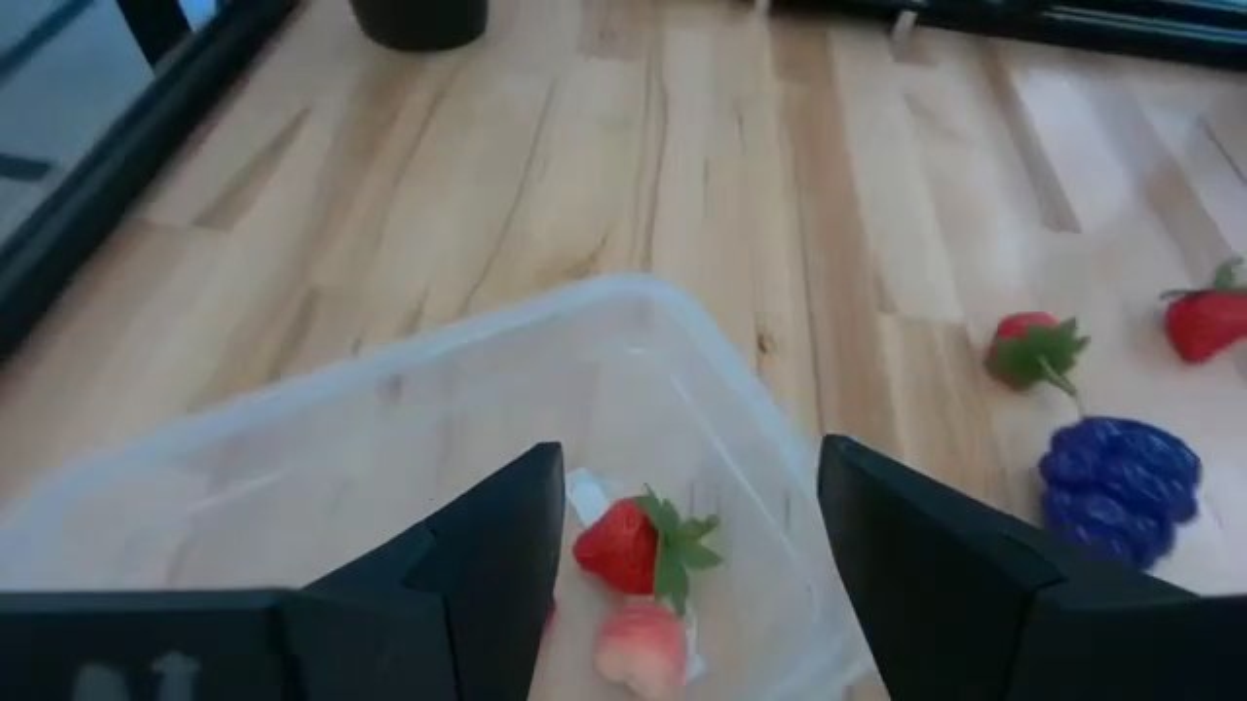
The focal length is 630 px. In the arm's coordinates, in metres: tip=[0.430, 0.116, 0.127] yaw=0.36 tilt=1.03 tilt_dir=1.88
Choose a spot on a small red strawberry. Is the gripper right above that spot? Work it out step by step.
Small red strawberry: at (638, 548)
Spot straight below the gripper: (637, 630)
Gap right in the image ≈ 0.000 m
Gap up in the image ≈ 0.023 m
Image right, in the arm's axes = (cos(yaw), sin(yaw)) = (cos(0.36), sin(0.36)) = (0.936, 0.352)
Image up, in the arm's axes = (-sin(yaw), cos(yaw)) = (-0.352, 0.936)
Move = gap right × image right + gap up × image up = 0.000 × (0.936, 0.352) + 0.023 × (-0.352, 0.936) = (-0.008, 0.022) m
New position = tip + move = (0.430, 0.116) + (-0.008, 0.022) = (0.422, 0.138) m
Length of the move = √((-0.008)² + 0.022²) = 0.023 m
Lined up (within 0.02 m)? 0.023 ≥ 0.02, so no
